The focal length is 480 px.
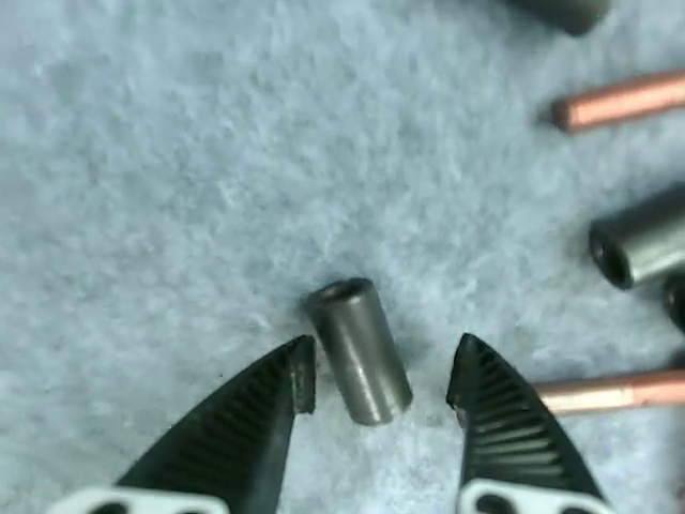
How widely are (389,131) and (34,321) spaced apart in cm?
10.2

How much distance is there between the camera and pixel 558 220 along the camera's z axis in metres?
0.129

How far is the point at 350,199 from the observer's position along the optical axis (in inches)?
4.82

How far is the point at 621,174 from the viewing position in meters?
0.127

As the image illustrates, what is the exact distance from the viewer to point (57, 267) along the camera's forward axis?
12.0 centimetres

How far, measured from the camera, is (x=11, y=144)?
0.111m

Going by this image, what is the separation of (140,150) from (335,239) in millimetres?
51

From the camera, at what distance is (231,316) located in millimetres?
128

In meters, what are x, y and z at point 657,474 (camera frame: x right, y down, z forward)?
(0.098, 0.070, 0.156)

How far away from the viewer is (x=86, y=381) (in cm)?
12.9

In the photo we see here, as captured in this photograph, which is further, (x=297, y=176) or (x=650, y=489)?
(x=650, y=489)

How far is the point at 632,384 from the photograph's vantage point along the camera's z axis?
13.7 cm

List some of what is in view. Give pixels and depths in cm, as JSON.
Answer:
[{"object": "dark sleeve", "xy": [359, 347], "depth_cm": 11.8}]

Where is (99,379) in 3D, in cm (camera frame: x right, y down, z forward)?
(-6.8, 3.3, 12.9)

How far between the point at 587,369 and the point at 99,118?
0.479 ft

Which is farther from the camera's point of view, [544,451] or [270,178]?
[270,178]

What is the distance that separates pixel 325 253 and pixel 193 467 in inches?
2.41

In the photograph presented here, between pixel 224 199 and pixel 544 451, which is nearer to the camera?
pixel 544 451
